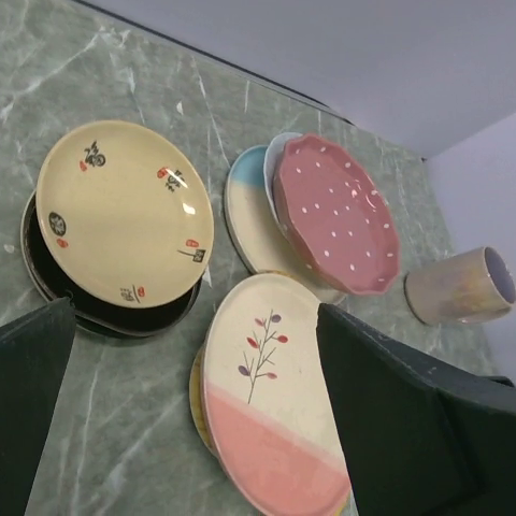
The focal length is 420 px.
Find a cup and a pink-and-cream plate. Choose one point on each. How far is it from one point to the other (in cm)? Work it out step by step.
Cup: pixel (467, 287), depth ≈ 55.4 cm
Pink-and-cream plate: pixel (267, 400), depth ≈ 34.9 cm
Gap in the image plane ≈ 30.4 cm
Depth gap = 55.4 - 34.9 = 20.5 cm
Distance = sqrt(gap in the image plane^2 + depth gap^2) = sqrt(30.4^2 + 20.5^2) = 36.7 cm
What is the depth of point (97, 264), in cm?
31.4
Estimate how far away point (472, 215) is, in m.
0.808
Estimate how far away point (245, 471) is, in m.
0.311
